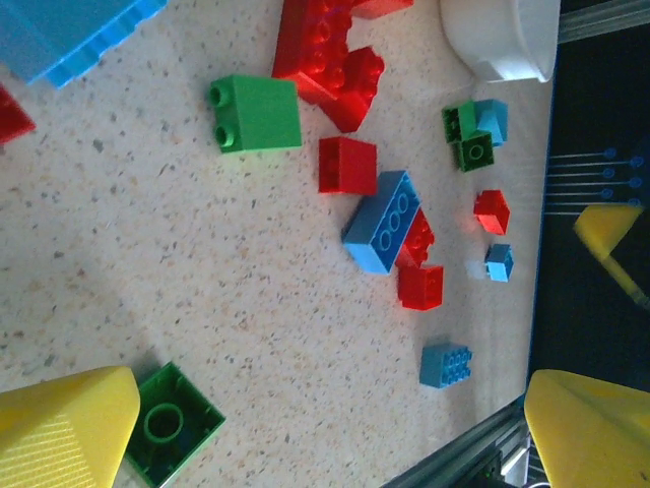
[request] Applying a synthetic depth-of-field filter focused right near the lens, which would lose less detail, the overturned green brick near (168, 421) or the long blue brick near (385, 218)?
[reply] the overturned green brick
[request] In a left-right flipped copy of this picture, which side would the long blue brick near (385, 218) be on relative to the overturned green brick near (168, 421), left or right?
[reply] left
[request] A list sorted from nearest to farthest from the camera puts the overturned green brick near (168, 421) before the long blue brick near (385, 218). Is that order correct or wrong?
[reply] correct
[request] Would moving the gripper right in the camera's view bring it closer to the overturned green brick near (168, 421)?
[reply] no
